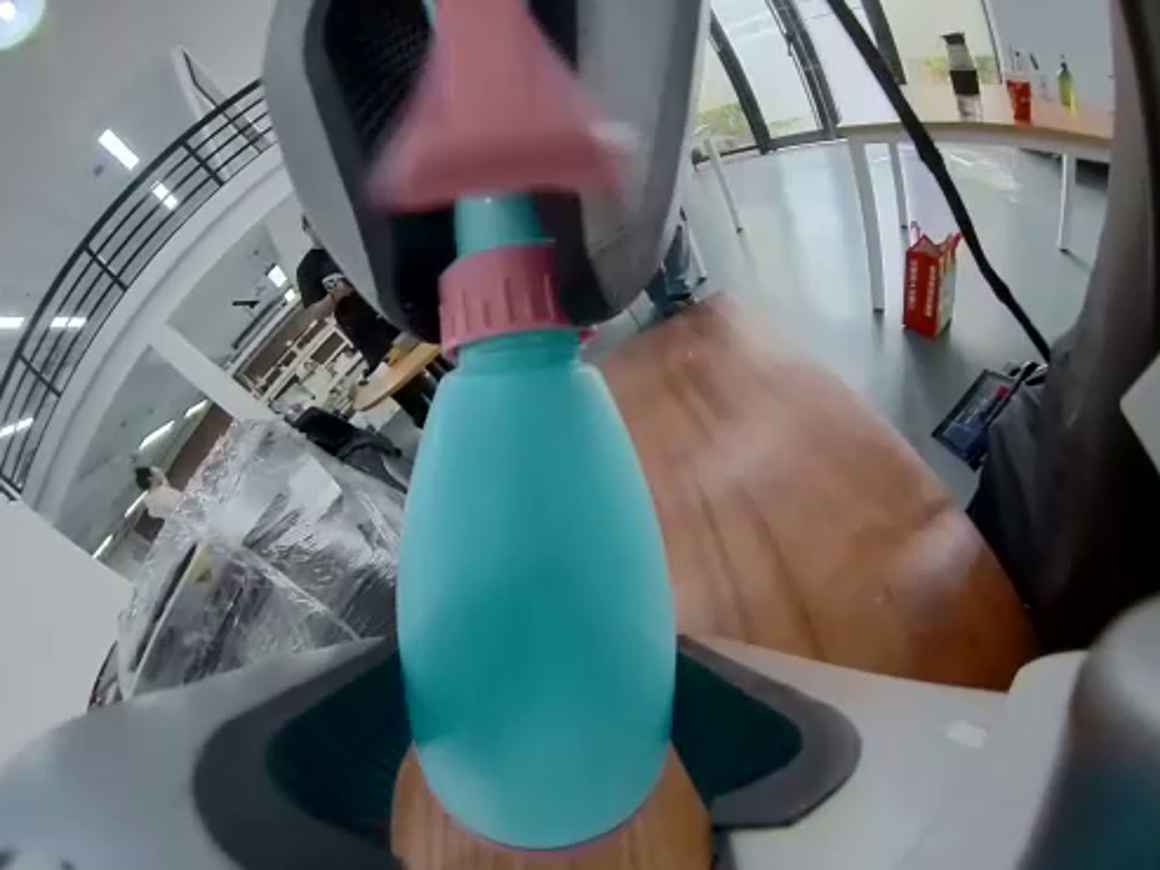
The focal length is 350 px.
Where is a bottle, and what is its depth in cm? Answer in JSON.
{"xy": [532, 598], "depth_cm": 5.6}
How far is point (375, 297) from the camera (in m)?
0.060
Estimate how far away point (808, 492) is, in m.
0.266
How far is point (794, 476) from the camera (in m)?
0.281
